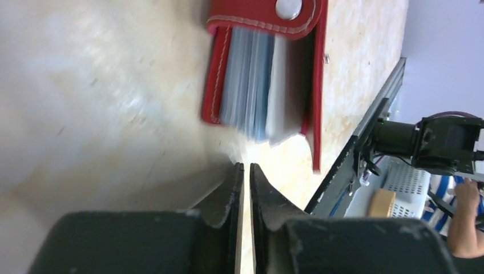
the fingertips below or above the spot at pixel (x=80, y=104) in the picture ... Below.
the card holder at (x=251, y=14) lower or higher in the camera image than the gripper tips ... Higher.
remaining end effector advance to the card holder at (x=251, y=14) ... 0.6 in.
